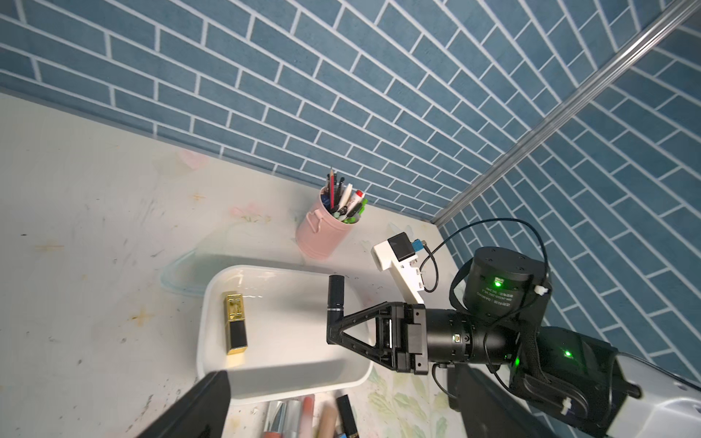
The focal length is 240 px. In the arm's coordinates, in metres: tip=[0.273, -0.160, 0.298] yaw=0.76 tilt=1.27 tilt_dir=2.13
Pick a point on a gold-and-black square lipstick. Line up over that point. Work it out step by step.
Gold-and-black square lipstick: pixel (237, 342)
Spot straight below the gripper: below the image
Offset right in the image ≈ 0.002 m
Offset up in the image ≈ 0.097 m
Image right, in the arm's axes = (cos(yaw), sin(yaw)) = (cos(0.76), sin(0.76)) = (0.725, 0.689)
Image up, in the arm's axes = (-sin(yaw), cos(yaw)) = (-0.689, 0.725)
Move = offset right × image right + offset up × image up = 0.002 × (0.725, 0.689) + 0.097 × (-0.689, 0.725) = (-0.065, 0.072) m
New position = tip + move = (0.273, -0.160) + (-0.065, 0.072) = (0.208, -0.088) m
Length of the move = √((-0.065)² + 0.072²) = 0.097 m
Lined up to begin with (within 0.02 m)? 0.097 ≥ 0.02, so no
